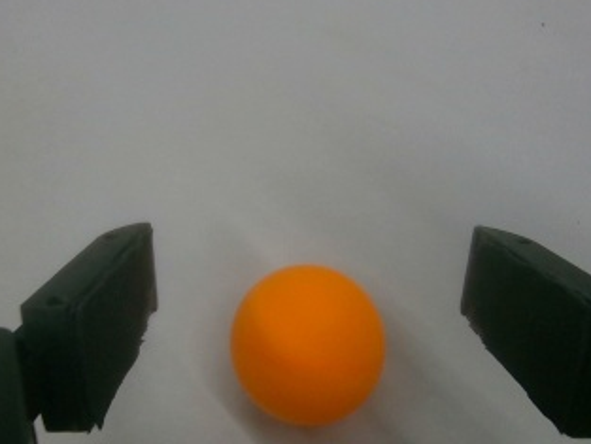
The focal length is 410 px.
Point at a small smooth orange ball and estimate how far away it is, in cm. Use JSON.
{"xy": [306, 335], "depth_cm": 10.0}
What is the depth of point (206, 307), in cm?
14.1
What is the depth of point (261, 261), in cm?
14.9
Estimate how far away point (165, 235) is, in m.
0.155
